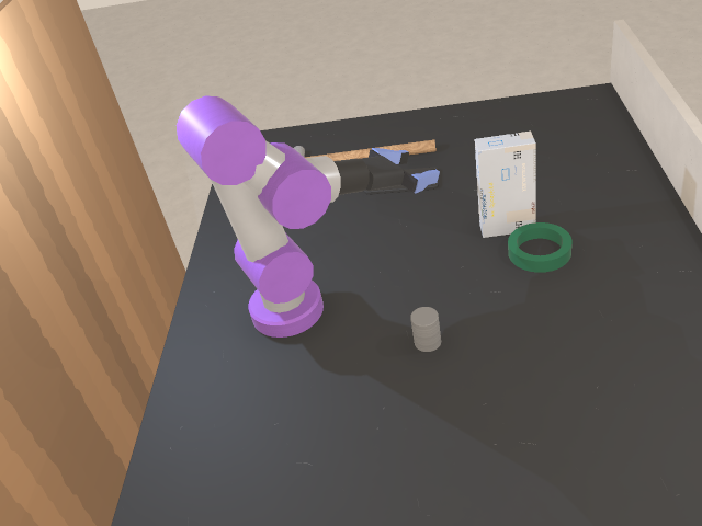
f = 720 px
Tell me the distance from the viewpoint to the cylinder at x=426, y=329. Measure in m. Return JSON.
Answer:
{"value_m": 1.06}
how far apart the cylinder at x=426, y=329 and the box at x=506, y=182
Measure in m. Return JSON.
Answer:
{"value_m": 0.31}
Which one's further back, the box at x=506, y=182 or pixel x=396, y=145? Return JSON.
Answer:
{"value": "pixel x=396, y=145"}
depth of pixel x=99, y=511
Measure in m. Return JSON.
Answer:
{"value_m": 1.39}
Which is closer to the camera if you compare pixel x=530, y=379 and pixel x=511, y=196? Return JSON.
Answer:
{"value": "pixel x=530, y=379"}
